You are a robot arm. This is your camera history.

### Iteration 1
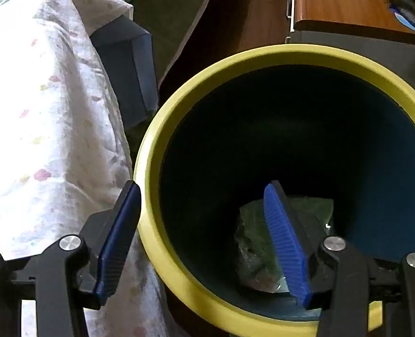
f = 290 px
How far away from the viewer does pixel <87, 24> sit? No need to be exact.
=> 0.34 m
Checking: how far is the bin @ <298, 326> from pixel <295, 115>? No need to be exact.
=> 0.20 m

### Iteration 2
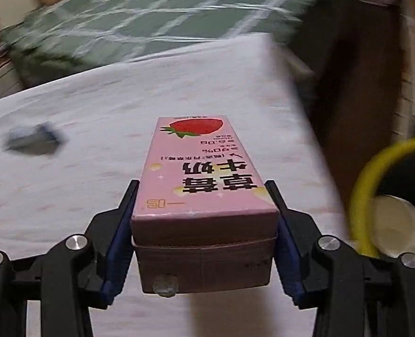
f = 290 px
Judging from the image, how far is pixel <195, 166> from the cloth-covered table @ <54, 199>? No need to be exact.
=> 0.24 m
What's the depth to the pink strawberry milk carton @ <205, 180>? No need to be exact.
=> 0.11 m
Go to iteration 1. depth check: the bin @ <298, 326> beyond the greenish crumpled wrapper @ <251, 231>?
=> no

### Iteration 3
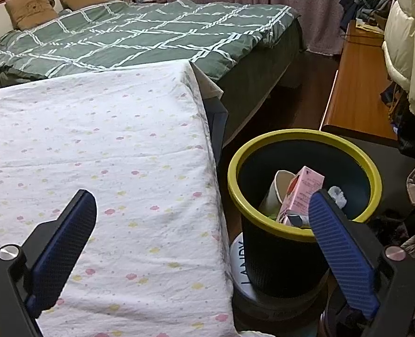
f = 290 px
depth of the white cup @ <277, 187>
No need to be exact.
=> 0.46 m
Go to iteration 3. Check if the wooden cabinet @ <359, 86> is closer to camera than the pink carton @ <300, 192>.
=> no
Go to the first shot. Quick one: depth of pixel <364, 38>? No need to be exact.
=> 0.43 m
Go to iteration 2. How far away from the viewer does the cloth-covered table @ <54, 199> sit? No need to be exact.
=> 0.29 m
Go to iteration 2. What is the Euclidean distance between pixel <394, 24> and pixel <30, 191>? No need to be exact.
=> 2.69 m
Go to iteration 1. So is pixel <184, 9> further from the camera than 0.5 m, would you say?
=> yes
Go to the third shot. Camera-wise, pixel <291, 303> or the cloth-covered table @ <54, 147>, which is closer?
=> the cloth-covered table @ <54, 147>
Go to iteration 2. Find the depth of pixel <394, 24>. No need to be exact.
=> 1.87 m
